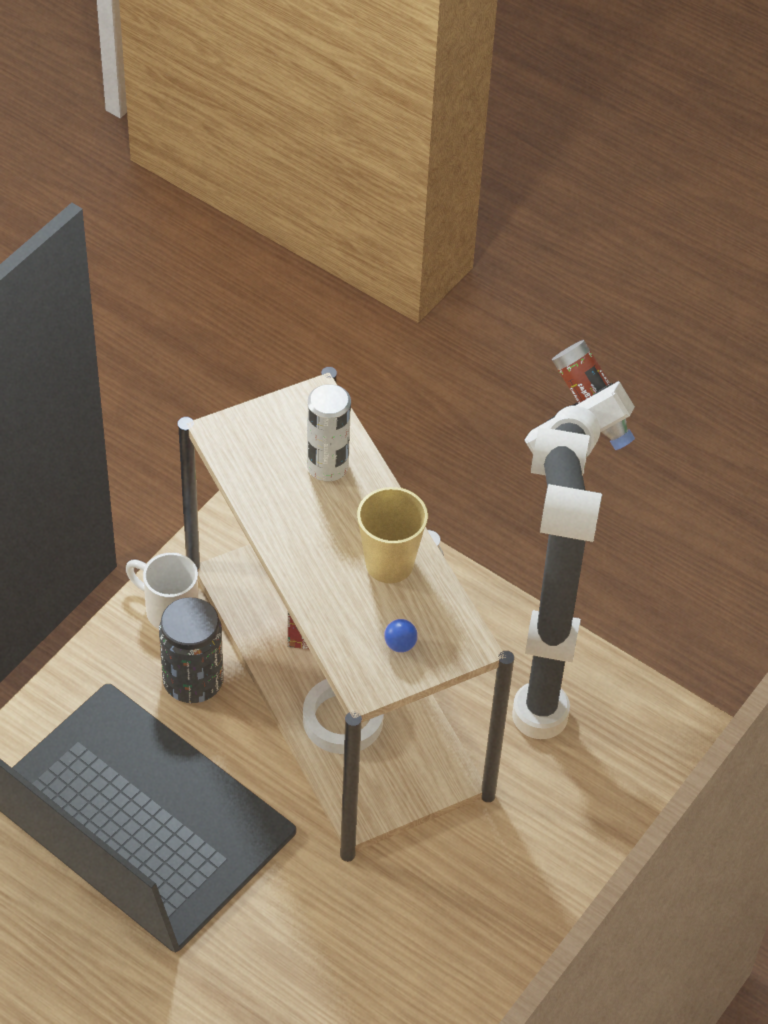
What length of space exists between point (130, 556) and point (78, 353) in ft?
1.95

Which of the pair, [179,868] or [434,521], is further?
[434,521]

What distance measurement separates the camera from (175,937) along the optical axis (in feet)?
9.58

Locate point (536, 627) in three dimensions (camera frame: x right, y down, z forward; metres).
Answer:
(0.192, 0.145, 3.006)

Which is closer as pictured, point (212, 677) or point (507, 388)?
point (212, 677)

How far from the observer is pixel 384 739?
3.13 m

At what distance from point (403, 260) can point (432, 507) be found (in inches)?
18.73

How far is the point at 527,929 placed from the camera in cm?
299.3

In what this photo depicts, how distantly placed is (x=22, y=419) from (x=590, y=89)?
175.2 cm

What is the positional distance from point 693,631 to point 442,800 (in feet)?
3.49

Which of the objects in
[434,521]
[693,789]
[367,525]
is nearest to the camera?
[693,789]

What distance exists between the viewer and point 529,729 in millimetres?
3146

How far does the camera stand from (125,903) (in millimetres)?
2939

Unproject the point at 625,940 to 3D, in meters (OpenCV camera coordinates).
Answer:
(0.260, 0.462, 2.573)

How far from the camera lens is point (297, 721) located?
10.323 ft

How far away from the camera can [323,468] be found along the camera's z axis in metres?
2.97

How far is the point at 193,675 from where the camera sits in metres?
3.12

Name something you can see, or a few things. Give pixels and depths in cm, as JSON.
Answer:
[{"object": "mug", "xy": [164, 582], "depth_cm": 326.8}, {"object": "ball", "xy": [401, 635], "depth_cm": 281.7}]
